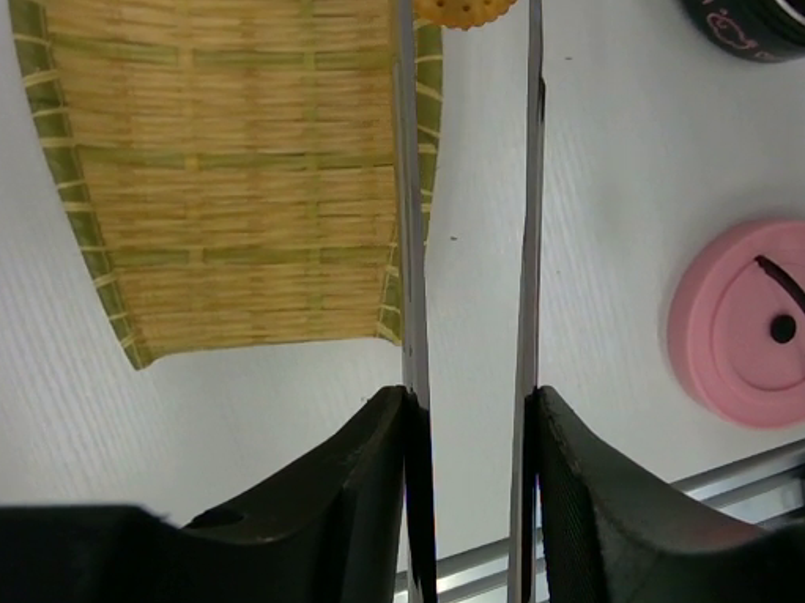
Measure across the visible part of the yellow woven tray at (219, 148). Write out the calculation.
Physical size ≈ 14.3 cm
Edges: (45, 156), (393, 149)
Apparent size = √((393 - 45)² + (156 - 149)²) = 348 px
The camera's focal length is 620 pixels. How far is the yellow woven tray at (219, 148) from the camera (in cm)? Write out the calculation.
Depth = focal length × physical size / apparent size = 620 × 14.3 / 348 = 25.5 cm
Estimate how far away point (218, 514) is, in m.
0.08
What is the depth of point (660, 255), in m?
0.34
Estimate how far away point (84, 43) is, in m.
0.25
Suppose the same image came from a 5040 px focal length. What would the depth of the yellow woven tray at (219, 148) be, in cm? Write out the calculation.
Depth = focal length × physical size / apparent size = 5040 × 14.3 / 348 = 207.1 cm
